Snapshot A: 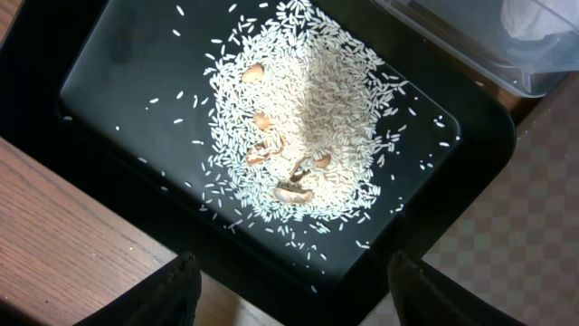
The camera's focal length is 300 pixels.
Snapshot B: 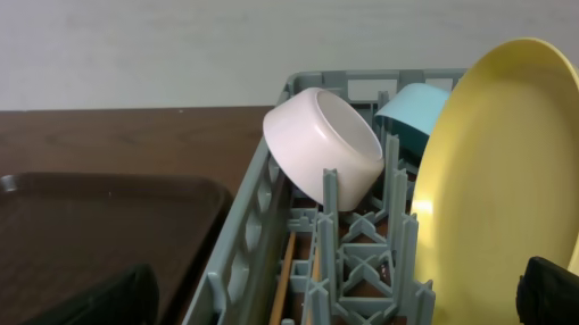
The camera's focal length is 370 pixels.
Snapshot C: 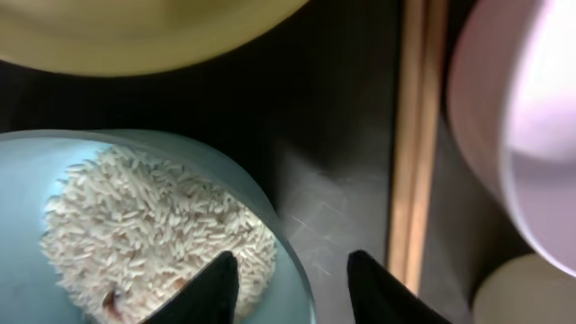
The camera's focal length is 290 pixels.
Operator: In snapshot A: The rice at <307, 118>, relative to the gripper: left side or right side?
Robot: Aligning the TCP with the rice at <307, 118> requires a shift to the right.
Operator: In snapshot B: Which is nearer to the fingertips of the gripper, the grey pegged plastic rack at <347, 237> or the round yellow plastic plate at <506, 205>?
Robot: For the grey pegged plastic rack at <347, 237> versus the round yellow plastic plate at <506, 205>, the item nearer the tool tip is the round yellow plastic plate.
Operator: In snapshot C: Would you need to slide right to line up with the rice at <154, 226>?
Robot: No.
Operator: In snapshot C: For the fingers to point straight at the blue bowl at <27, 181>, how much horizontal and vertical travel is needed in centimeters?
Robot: Centering the claw on the blue bowl at <27, 181> means moving it 9.1 cm left and 2.2 cm up.
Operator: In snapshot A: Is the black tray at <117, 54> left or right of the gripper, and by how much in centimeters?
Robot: To be in line with the black tray at <117, 54>, the fingertips should slide 11.9 cm left.
